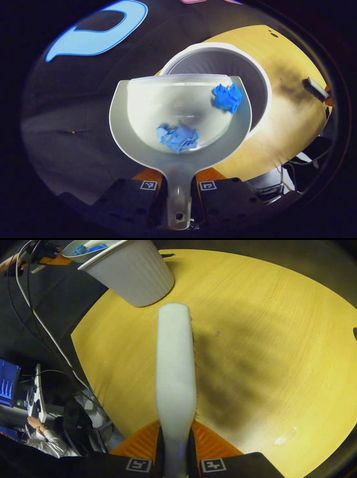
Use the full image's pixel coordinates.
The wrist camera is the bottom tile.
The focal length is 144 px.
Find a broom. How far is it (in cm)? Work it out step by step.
Position in the image: (175, 375)
Edge pixels: (157, 411), (195, 411)
Apparent size = 195 - 157 = 38 px
Physical size ≈ 2.7 cm
Distance = focal length * physical size / apparent size = 144 * 2.7 / 38 = 10.2 cm
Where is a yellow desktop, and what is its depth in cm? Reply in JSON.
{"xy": [267, 353], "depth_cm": 18.8}
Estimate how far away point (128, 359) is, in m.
0.29
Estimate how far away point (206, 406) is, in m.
0.21
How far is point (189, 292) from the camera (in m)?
0.29
